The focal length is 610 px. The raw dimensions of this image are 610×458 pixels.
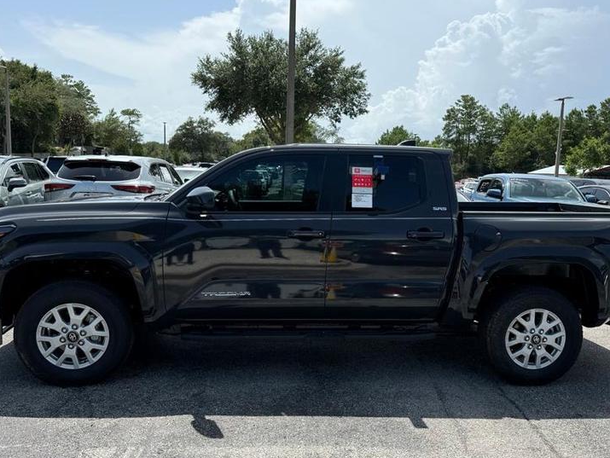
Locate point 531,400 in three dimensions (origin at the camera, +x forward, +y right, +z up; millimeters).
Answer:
(4478, 1698, -1283)

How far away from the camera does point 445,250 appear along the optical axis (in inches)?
182

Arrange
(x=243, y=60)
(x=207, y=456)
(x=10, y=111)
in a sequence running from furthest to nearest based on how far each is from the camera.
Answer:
(x=10, y=111), (x=243, y=60), (x=207, y=456)

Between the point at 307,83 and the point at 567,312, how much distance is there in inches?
914

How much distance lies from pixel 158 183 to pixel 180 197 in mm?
6735

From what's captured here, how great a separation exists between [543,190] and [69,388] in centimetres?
1056

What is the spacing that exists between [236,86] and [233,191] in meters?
23.6

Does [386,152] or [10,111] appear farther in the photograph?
[10,111]

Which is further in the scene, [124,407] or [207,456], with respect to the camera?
[124,407]

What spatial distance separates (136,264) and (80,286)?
45 cm

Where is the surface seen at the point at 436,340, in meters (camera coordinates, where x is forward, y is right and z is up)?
(6.00, 1.31, -1.11)

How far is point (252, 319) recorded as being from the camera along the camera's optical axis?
468 cm

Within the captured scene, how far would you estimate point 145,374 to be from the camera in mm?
4901

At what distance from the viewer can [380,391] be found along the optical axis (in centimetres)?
461

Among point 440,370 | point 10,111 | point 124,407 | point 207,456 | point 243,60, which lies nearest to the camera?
point 207,456

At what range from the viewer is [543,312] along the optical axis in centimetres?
467

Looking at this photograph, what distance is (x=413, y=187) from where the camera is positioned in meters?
4.78

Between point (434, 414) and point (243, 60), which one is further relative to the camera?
point (243, 60)

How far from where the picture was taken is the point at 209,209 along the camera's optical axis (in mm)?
4585

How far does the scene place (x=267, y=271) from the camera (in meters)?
4.57

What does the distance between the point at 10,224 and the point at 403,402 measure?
3157 millimetres

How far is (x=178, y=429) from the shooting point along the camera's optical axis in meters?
3.93

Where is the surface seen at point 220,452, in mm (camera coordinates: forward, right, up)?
(3622, -503, -1334)
